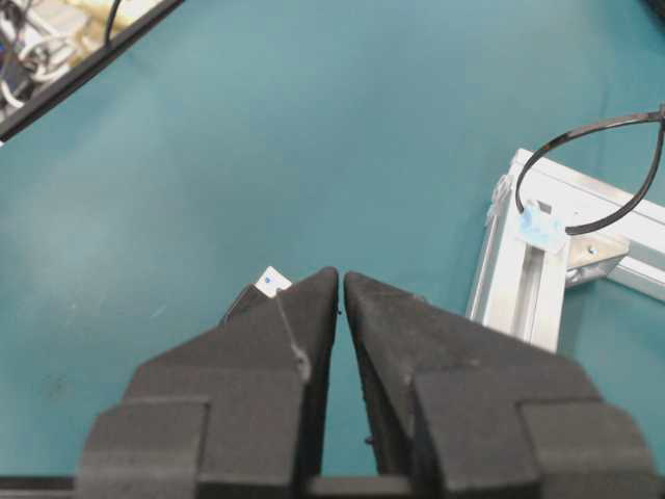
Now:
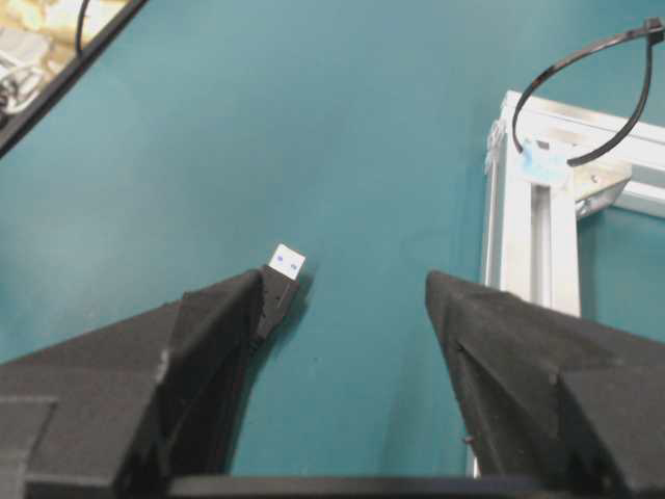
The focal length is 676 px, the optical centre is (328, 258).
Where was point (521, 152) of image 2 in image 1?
[521, 211]
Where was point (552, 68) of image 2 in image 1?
[566, 135]
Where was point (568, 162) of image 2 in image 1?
[567, 230]
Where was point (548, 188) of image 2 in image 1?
[542, 252]
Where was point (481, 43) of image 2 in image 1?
[504, 97]
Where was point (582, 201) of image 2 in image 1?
[575, 269]
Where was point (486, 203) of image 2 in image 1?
[482, 255]
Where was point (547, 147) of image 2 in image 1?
[549, 210]
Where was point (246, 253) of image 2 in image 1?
[237, 264]
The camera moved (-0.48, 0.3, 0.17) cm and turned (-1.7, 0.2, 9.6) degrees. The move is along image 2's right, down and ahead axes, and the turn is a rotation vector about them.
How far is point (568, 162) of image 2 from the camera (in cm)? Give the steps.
Match in image 1: (567, 230)
Lens distortion: small
Without the rotation = (567, 230) rotated by (1.7, -0.2, -9.6) degrees = (555, 171)
Parallax in x = 555 − 568 = -13 px
Pixels from centre = 555 − 328 = 227 px
Depth = (focal length × move right − pixels from centre × move ahead) / parallax = (676 × (-0.48) − 227 × 0.17) / (-13) = (-324.48 − 38.59) / (-13) = -363.07 / (-13) = 27.9 cm
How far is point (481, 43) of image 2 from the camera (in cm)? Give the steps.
Match in image 1: (504, 97)
Lens distortion: small
Without the rotation = (504, 97) rotated by (1.7, -0.2, -9.6) degrees = (472, 49)
Parallax in x = 472 − 481 = -9 px, too small to triangulate
Depth ≈ 38.5 cm
